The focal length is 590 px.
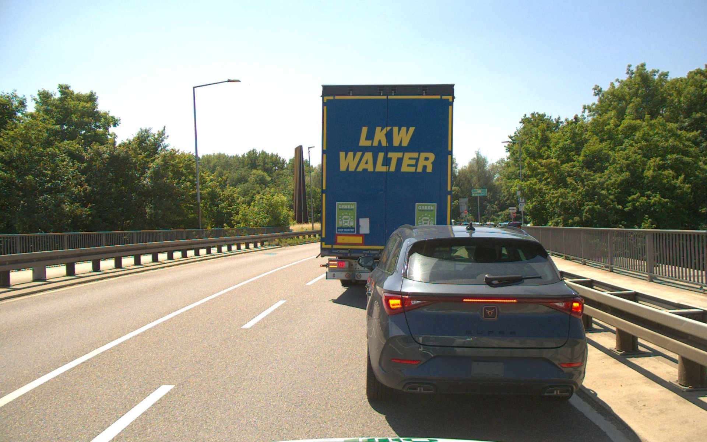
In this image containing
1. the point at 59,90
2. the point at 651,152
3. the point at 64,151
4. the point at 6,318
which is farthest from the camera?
the point at 651,152

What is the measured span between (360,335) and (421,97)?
5200 mm

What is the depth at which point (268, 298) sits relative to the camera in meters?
11.9

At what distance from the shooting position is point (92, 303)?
10.8 meters

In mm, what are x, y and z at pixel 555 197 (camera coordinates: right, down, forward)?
(14357, -1396, 43626)

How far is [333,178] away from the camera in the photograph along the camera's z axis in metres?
11.7

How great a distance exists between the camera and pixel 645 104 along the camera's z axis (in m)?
62.0

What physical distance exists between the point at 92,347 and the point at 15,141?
84.7ft

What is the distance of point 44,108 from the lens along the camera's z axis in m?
35.7

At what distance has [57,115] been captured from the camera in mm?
33959

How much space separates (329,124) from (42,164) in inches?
1093

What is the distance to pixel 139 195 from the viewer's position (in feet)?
108

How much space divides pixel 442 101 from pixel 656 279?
556cm

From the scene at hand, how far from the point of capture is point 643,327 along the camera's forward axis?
5275 mm

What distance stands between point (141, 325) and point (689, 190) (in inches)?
1998

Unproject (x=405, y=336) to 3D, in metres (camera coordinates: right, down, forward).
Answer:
(0.33, 0.81, 4.22)

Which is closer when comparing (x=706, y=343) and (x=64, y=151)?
(x=706, y=343)

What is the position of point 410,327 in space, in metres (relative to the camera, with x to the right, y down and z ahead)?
(0.36, 0.73, 4.17)

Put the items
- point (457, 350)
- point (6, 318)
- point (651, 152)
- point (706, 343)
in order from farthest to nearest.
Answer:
point (651, 152) → point (6, 318) → point (706, 343) → point (457, 350)

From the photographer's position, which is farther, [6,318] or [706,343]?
[6,318]

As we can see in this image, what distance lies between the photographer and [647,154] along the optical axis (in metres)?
49.3

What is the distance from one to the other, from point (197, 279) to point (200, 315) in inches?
250

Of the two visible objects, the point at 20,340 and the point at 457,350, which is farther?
the point at 20,340
